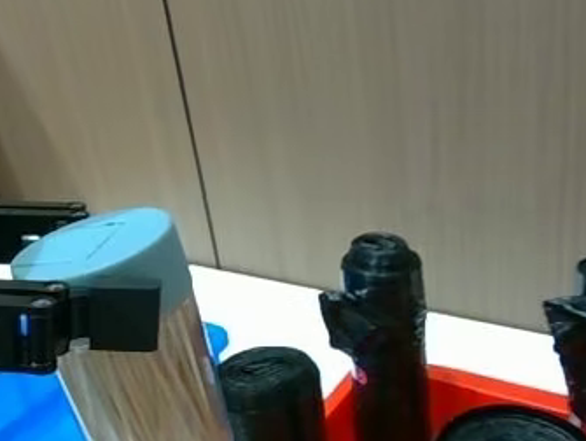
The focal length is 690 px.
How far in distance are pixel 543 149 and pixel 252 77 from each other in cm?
23.9

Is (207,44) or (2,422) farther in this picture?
(207,44)

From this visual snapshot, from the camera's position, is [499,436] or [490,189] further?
[490,189]

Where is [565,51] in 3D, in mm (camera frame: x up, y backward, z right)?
(104, -467, 167)

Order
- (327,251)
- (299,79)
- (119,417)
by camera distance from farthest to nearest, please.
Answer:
(327,251) → (299,79) → (119,417)

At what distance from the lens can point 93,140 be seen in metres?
0.74

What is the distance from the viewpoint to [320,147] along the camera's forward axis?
1.947 feet

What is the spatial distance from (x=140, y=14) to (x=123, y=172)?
0.582ft

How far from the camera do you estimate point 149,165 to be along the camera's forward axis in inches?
28.17

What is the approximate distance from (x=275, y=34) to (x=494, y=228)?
22.8 centimetres

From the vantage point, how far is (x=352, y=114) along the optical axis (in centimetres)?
56.5

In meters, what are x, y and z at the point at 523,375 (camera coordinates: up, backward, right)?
(-0.112, -0.514, 0.164)

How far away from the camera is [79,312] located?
16.8 centimetres

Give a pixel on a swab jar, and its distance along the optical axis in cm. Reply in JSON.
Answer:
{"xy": [135, 359], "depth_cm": 18.6}

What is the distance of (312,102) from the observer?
1.904ft

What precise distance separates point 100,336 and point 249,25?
0.45 metres

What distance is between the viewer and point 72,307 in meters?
0.17

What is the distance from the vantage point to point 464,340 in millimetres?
560
